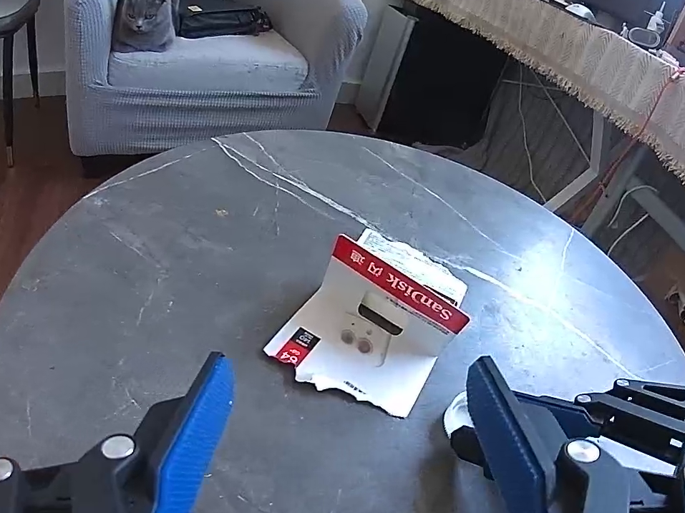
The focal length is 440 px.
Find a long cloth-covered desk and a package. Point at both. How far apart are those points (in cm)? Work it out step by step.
Long cloth-covered desk: pixel (640, 84), depth ~ 70.7 cm
Package: pixel (376, 341), depth ~ 22.6 cm
Difference across the image ~ 69.8 cm
Depth difference = 70.7 - 22.6 = 48.1 cm
Straight-line distance = sqrt(difference across the image**2 + depth difference**2) = sqrt(69.8**2 + 48.1**2) = 84.8 cm
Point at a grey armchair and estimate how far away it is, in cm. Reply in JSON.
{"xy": [211, 76], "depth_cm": 89.8}
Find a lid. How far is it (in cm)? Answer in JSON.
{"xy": [454, 416], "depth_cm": 20.1}
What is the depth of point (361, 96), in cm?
169.1
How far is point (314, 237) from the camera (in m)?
0.278
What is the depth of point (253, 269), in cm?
24.2
